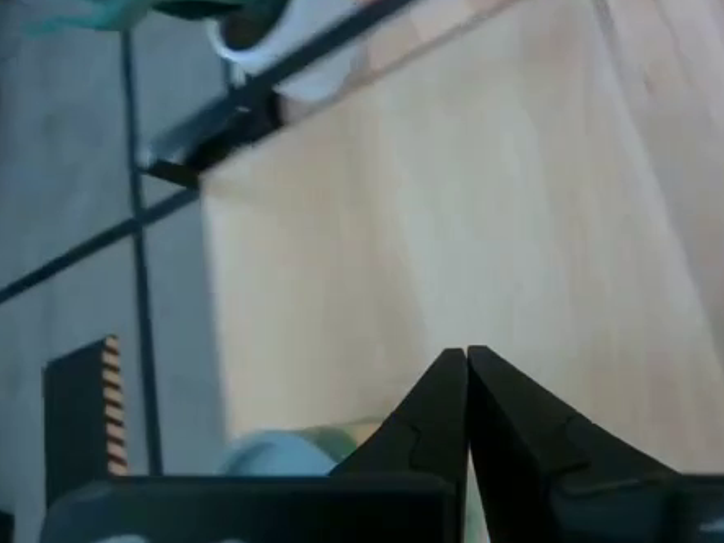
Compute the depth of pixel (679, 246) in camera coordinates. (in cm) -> 14.6 centimeters.
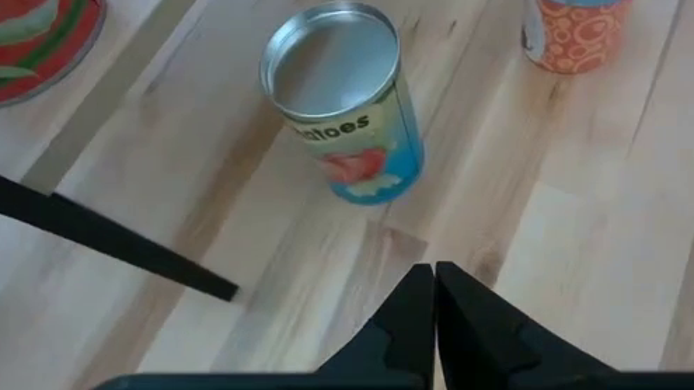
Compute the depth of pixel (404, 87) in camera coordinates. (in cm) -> 22.1 centimeters.
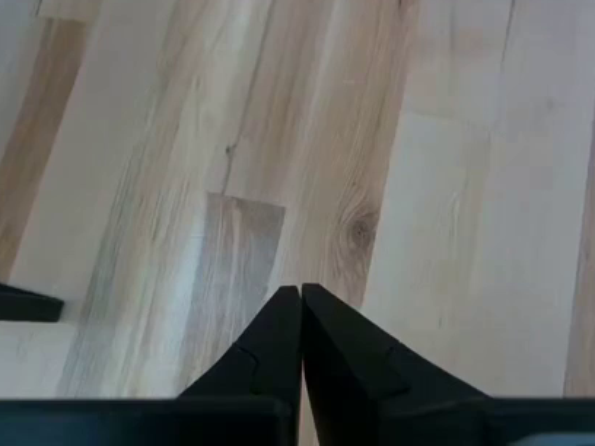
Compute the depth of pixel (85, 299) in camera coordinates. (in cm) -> 22.6 centimeters.
